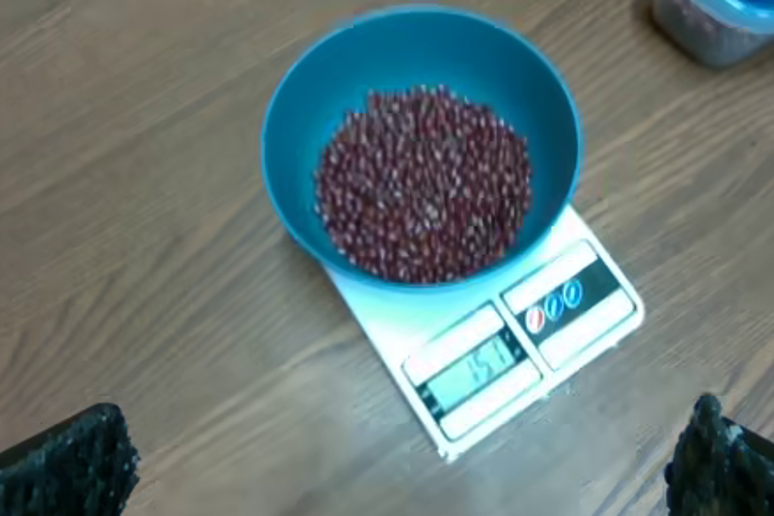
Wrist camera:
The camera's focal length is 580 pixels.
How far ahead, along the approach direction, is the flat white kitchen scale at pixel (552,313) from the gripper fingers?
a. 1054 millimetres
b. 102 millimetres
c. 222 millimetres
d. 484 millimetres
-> c
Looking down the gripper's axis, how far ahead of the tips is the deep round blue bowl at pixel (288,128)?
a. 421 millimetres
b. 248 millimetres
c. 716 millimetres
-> b
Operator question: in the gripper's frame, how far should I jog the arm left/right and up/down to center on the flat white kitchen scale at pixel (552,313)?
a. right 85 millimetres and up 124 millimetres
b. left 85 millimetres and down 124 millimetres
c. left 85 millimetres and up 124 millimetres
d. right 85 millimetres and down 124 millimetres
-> d
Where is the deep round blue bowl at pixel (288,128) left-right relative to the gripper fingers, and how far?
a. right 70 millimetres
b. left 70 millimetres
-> b
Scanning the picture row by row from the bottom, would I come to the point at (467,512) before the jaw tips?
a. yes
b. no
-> a
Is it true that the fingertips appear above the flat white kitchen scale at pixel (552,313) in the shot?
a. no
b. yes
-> a
